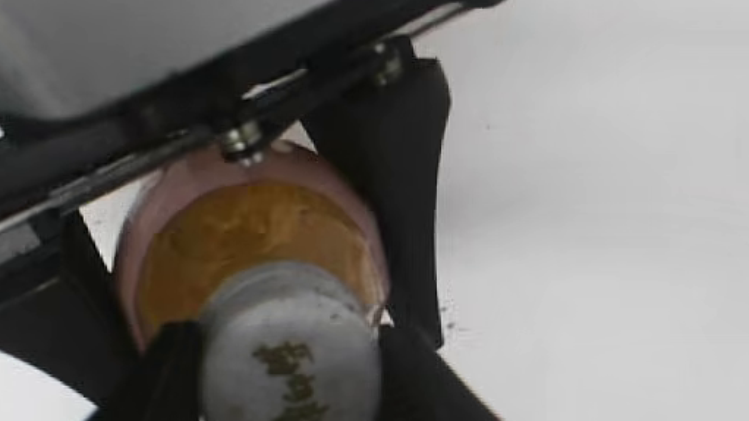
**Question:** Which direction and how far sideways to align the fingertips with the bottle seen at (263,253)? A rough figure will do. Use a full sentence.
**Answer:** To line the gripper up with the bottle seen at (263,253), it needs to move 5 mm to the left.

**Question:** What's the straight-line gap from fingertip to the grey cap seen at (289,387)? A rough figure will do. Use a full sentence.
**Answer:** The grey cap seen at (289,387) lies roughly 20 mm from the fingertips.

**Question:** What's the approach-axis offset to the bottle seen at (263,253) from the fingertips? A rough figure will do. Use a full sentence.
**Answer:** Projected onto the approach axis, the distance from the fingertips to the bottle seen at (263,253) comes to 15 mm.

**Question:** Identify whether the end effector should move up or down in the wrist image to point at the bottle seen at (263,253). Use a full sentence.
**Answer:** To line up on the bottle seen at (263,253), the camera view shows the gripper should go up.

